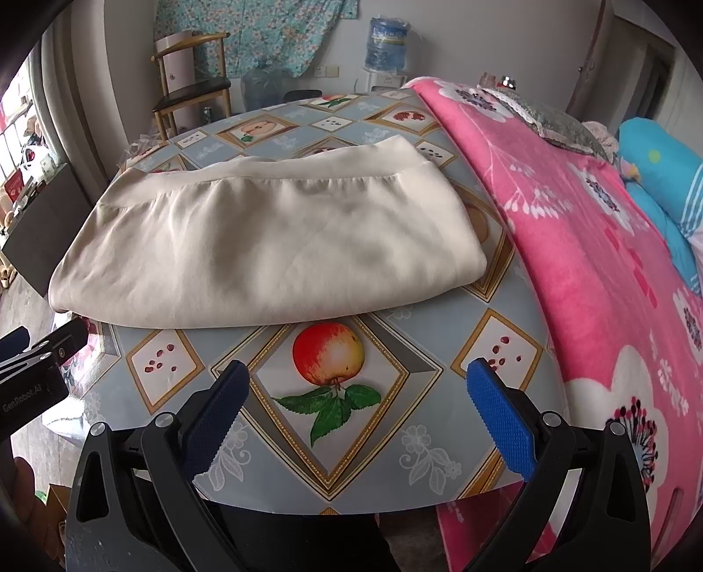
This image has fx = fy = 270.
- Let me know the depth of the point at x=414, y=340. (in cm)
- 22cm
- Estimate the camera's range to the point at x=410, y=232. (in cm)
- 25cm
- Would you say the point at x=458, y=401 sits under 8cm away from the camera?
- no
- How do the point at x=291, y=306 and the point at x=307, y=185 compare, which is closer to the camera?
- the point at x=291, y=306
- How far does the point at x=309, y=474 lie from the point of view of this shot? (in cm)
- 15cm
- Let me check the distance from the point at x=291, y=306 to the point at x=458, y=401. (in cm)
- 15cm
- Determine the distance from the point at x=307, y=185 to the point at x=410, y=232. (in cm)
- 12cm
- How much distance separates the camera from the point at x=527, y=489? (in cm)
- 4cm
